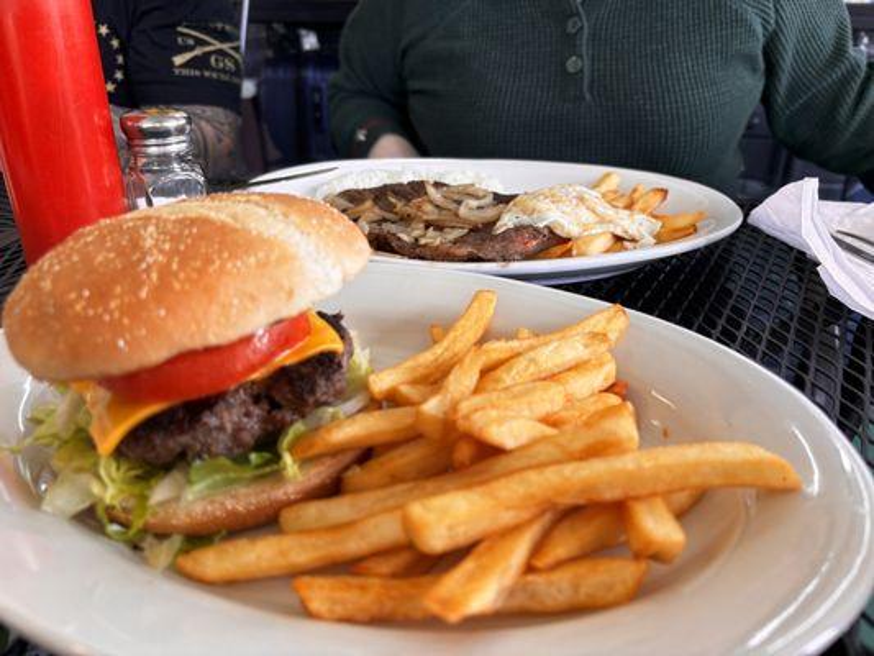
Of the burger bottom bun at pixel (245, 502) and the pile of french fries at pixel (492, 487), the shallower in depth is the pile of french fries.
Along the camera's viewing axis, the french fry at pixel (594, 487) is 30.1 centimetres out.
Between the surface at (174, 145) and the melted cheese slice at pixel (135, 414), the object deeper in the scene is the surface at (174, 145).
